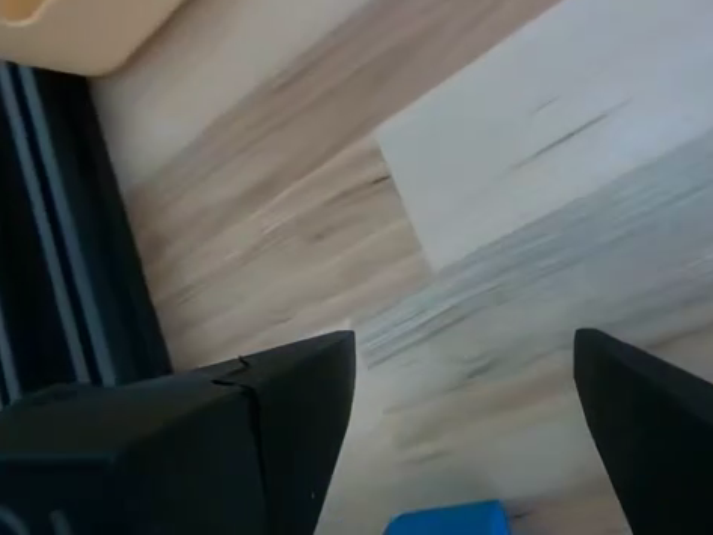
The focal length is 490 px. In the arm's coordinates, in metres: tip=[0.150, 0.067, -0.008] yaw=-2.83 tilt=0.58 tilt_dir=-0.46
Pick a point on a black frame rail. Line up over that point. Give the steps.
Black frame rail: at (24, 232)
Going straight down, the gripper lands at: (481, 348)
Error right in the picture ≈ -0.167 m
Error up in the picture ≈ 0.036 m
Picture right, in the arm's axes = (cos(yaw), sin(yaw)) = (cos(-2.83), sin(-2.83)) = (-0.952, -0.307)
Picture up, in the arm's axes = (-sin(yaw), cos(yaw)) = (0.307, -0.952)
Move = error right × picture right + error up × picture up = -0.167 × (-0.952, -0.307) + 0.036 × (0.307, -0.952) = (0.170, 0.017) m
Target = tip + move = (0.150, 0.067) + (0.170, 0.017) = (0.320, 0.084) m
Distance to move = √(0.170² + 0.017²) = 0.171 m
Lined up before the move (within 0.02 m)? 0.171 ≥ 0.02, so no
